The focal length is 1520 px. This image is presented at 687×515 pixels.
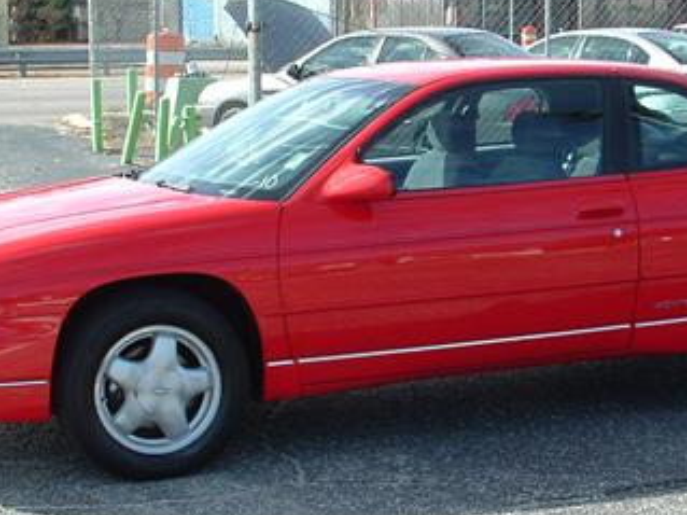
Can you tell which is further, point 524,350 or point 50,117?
point 50,117

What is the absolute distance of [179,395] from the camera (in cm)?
541

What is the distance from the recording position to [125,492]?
5353 millimetres

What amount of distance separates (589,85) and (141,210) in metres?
1.85

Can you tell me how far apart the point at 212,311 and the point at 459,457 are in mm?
1084

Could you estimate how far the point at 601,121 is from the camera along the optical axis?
6008mm

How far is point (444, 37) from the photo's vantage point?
1453 cm

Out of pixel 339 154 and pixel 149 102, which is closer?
pixel 339 154

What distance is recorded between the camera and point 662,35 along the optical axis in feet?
55.9

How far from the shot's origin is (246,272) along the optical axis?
540 centimetres

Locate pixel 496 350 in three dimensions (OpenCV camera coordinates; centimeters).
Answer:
(58, 35, 574)

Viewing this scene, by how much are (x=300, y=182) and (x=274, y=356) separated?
0.65 metres

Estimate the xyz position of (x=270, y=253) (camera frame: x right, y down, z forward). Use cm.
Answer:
(-26, -2, 542)

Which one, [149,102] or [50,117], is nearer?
[149,102]

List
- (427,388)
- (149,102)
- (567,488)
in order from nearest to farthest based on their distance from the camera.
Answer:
(567,488) < (427,388) < (149,102)

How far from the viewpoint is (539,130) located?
19.5 feet

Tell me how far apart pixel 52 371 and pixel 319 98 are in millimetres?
1701

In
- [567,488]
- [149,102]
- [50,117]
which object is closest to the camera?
[567,488]

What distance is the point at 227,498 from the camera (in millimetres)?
5270

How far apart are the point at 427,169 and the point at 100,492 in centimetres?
170

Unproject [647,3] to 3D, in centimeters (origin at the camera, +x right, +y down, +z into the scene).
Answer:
(791, -662, 3960)

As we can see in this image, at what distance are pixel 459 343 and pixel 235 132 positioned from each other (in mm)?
1415

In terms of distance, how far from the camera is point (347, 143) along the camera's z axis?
567cm
